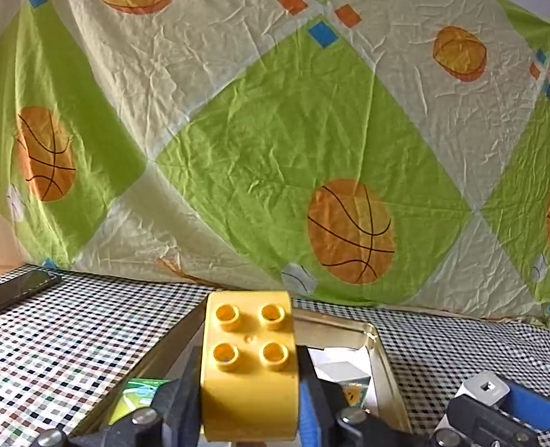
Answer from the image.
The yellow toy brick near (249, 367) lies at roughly 9.3 centimeters from the camera.
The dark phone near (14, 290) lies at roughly 33.8 centimeters from the camera.
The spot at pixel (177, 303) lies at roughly 43.6 centimeters from the camera.
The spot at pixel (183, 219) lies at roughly 47.8 centimeters from the camera.
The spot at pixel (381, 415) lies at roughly 22.4 centimeters from the camera.
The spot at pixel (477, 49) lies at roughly 46.5 centimeters from the camera.
